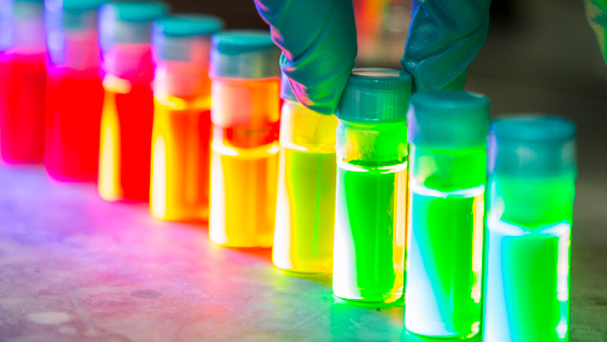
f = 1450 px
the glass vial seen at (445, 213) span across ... 0.6 inches
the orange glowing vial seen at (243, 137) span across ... 0.6 inches
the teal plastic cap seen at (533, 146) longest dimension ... 0.6 inches
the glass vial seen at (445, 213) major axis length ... 1.9 inches
